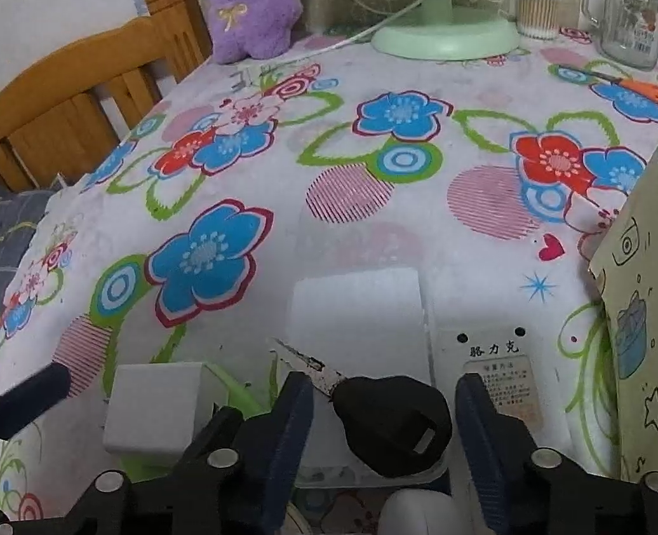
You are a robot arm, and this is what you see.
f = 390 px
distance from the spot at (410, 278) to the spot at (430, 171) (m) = 0.111
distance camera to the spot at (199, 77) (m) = 0.470
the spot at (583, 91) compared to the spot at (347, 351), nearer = spot at (347, 351)
